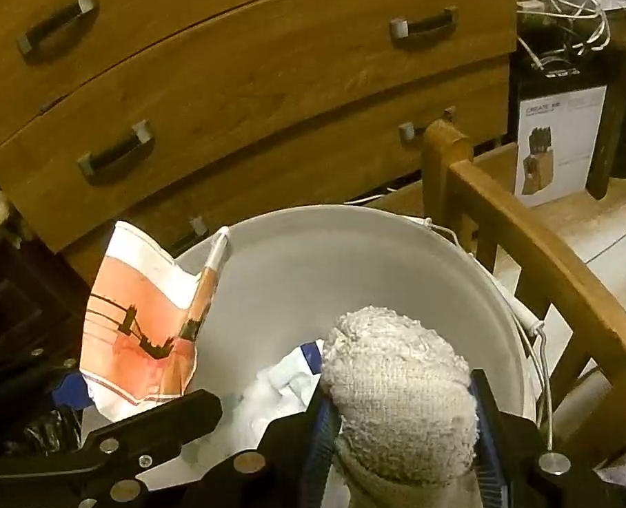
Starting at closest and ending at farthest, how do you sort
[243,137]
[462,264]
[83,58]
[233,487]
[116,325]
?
[233,487], [116,325], [462,264], [83,58], [243,137]

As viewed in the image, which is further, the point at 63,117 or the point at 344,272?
the point at 63,117

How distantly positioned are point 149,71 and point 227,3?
0.12 meters

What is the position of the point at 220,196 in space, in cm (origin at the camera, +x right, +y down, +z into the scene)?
(-13.2, -8.1, 59.1)

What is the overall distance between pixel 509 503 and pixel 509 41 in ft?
2.20

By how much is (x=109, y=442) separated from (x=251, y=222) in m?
0.17

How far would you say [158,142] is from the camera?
493mm

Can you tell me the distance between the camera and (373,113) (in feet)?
1.92

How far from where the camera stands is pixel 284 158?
1.928ft

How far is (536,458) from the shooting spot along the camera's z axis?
0.07 metres

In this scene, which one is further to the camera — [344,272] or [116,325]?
[344,272]

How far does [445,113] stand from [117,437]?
2.098 feet

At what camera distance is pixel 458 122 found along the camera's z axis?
0.65 meters

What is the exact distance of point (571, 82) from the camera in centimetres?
63.7

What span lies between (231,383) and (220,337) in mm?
52

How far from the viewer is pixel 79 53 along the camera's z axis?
388 millimetres

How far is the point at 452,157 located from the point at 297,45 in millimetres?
298

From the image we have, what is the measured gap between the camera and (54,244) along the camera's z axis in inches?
20.46

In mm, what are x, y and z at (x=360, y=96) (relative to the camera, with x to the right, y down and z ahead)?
(58, -215, 549)

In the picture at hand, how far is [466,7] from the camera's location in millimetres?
495

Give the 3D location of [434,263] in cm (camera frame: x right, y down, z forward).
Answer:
(6.8, 0.5, 23.0)

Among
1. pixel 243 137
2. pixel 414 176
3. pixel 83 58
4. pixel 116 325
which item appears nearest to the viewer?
pixel 116 325

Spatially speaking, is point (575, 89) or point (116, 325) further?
point (575, 89)
